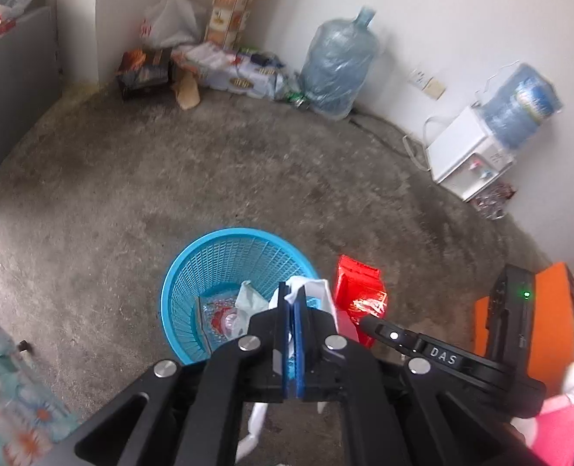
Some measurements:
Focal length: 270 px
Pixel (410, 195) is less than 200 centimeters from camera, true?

yes

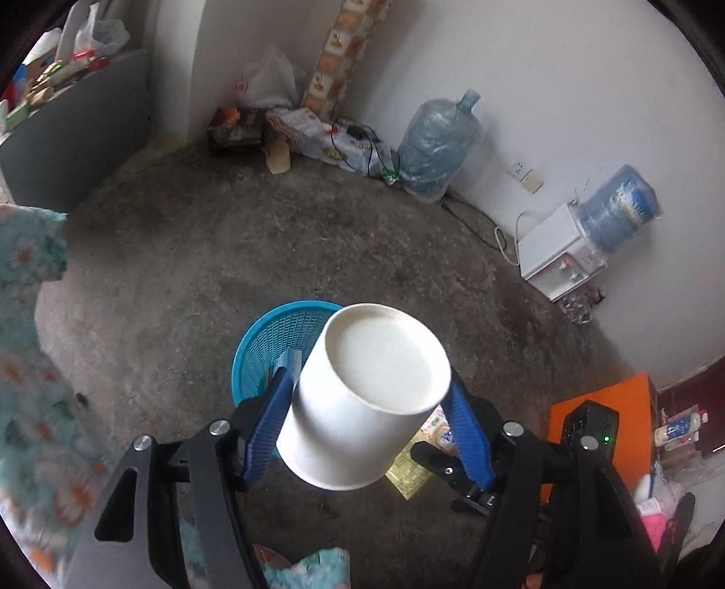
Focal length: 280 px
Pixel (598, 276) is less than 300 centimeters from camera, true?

yes

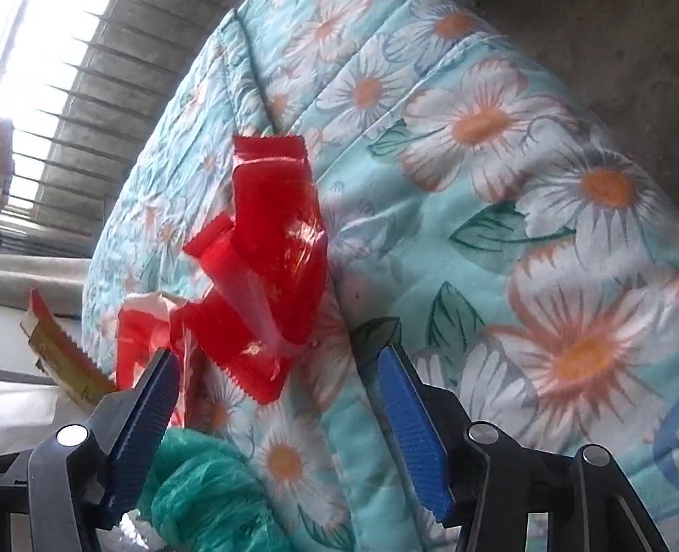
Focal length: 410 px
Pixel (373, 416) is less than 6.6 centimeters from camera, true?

no

